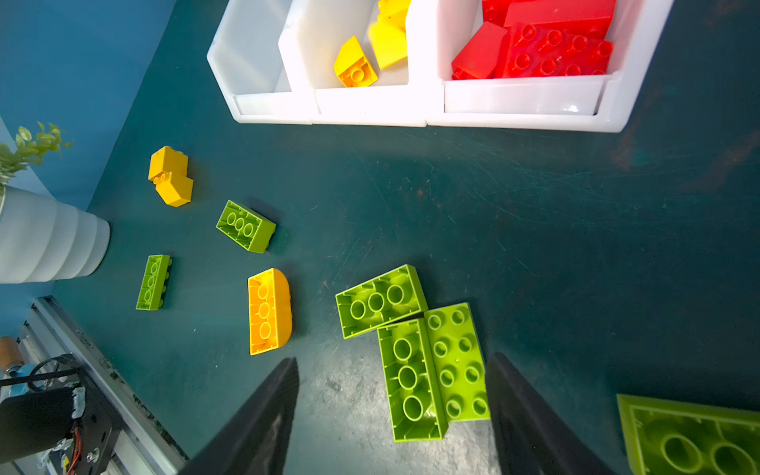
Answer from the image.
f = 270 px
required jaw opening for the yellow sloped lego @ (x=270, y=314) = 3.9 centimeters
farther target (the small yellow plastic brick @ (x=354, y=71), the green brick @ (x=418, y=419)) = The small yellow plastic brick
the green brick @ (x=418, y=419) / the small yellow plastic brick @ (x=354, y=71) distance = 27.2 centimeters
